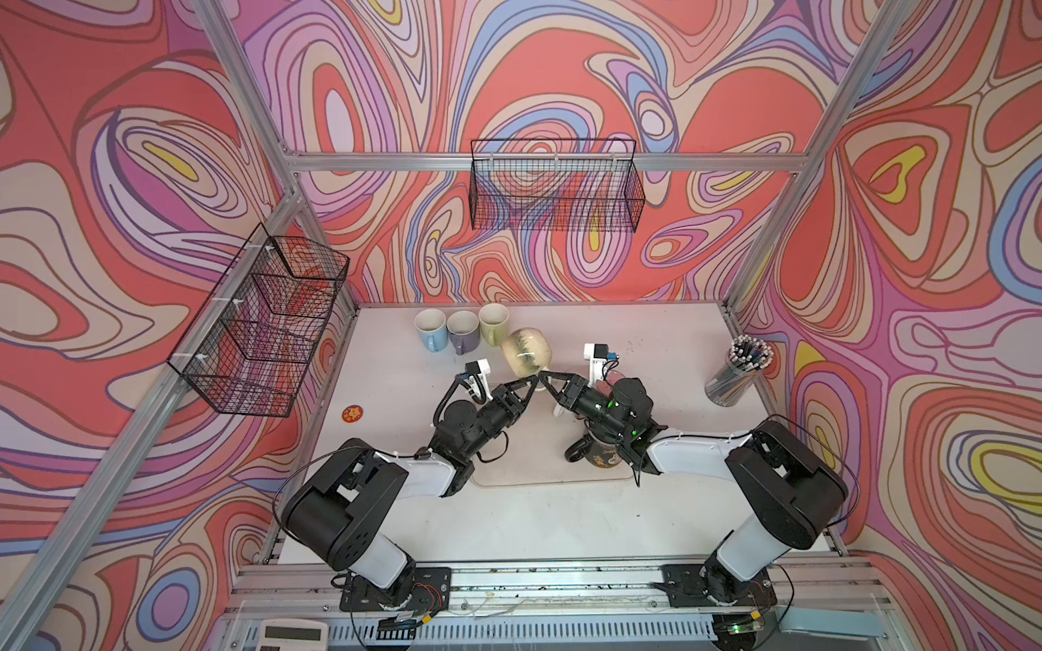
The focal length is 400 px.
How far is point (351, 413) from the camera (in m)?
0.988
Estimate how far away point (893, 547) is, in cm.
72.4
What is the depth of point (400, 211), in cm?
102.5
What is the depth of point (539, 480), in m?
0.888
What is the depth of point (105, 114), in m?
0.533
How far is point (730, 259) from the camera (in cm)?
115.7
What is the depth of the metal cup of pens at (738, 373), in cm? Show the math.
Edge pixels: (718, 406), (759, 340)
True size ≈ 19.3 cm
Apparent size = √((759 − 718)² + (406 − 340)²) = 78 px
Distance from the camera = focal length × true size / apparent size = 400 × 19.3 / 78 = 99.0 cm
